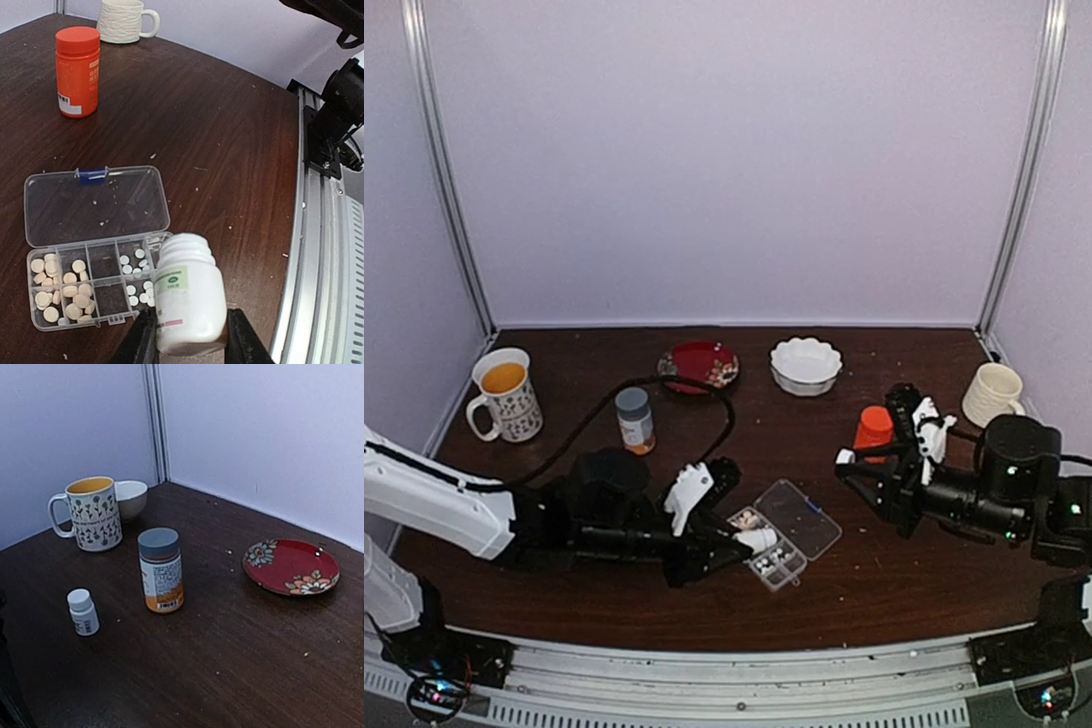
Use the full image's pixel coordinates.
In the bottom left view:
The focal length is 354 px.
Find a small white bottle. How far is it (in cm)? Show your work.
Pixel: (82, 611)
Endpoints: (75, 589), (90, 635)
Size in pixels = √((90 − 75)² + (635 − 589)²) = 48 px
Real size ≈ 6.5 cm
Distance = focal length × real size ÷ size in pixels = 354 × 6.5 ÷ 48 = 47.9 cm
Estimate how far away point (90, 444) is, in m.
0.80
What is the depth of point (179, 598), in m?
0.48
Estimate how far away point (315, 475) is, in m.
0.60
